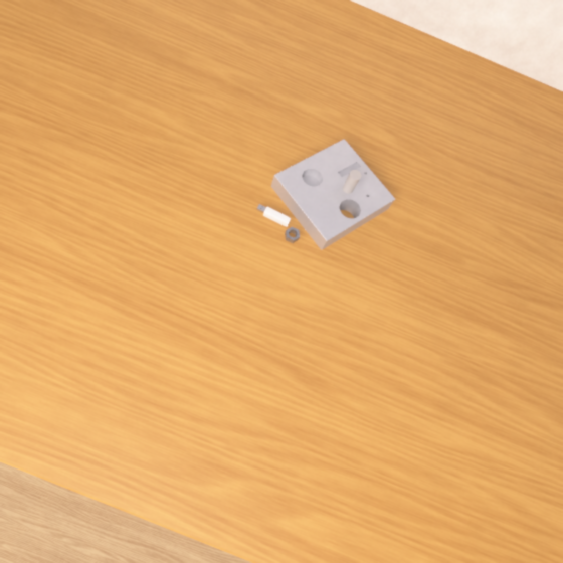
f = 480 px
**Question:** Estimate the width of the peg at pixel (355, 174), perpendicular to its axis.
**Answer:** 1.7cm.

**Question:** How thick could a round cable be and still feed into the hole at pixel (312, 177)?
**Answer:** 3.1cm.

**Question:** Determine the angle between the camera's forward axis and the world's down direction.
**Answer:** 25 degrees.

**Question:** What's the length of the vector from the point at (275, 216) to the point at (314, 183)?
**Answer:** 8.6cm.

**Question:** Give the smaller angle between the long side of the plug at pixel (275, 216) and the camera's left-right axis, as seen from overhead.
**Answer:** 25 degrees.

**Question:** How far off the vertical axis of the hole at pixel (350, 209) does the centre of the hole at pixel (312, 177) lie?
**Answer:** 7.3cm.

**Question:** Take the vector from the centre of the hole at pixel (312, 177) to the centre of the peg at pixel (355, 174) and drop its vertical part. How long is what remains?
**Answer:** 5.5cm.

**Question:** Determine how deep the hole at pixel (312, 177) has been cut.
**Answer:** 1.7cm.

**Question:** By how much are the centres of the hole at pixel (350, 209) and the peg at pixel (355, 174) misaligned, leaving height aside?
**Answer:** 3.5cm.

